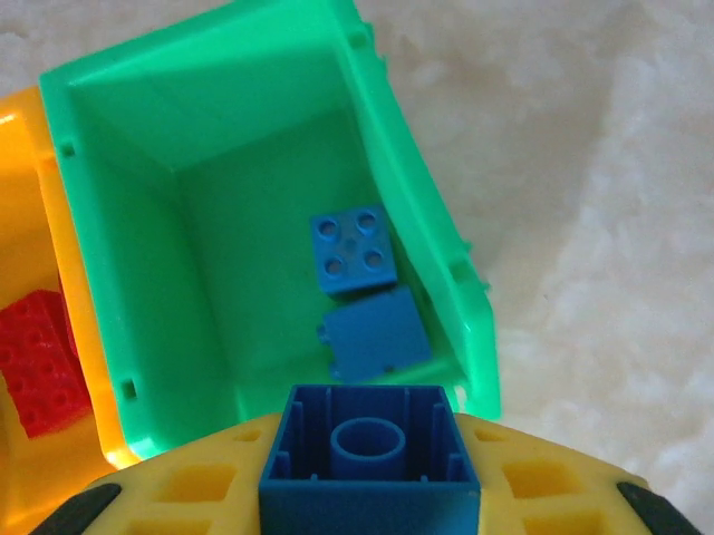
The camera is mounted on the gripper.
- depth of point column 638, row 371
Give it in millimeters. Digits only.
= 201
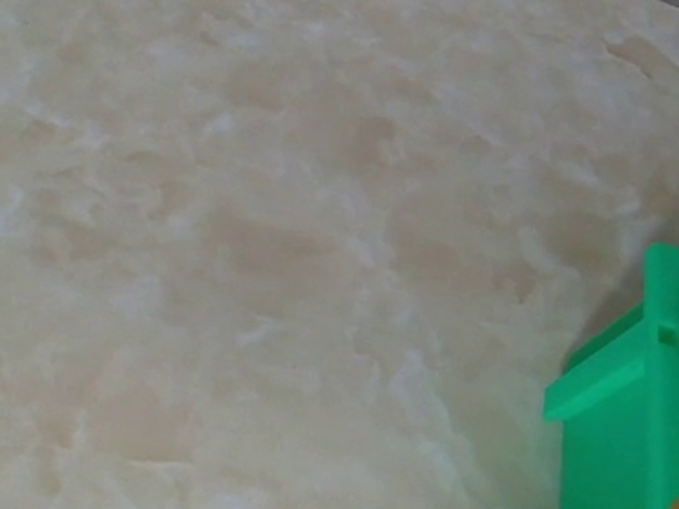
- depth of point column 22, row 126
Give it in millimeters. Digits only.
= 311
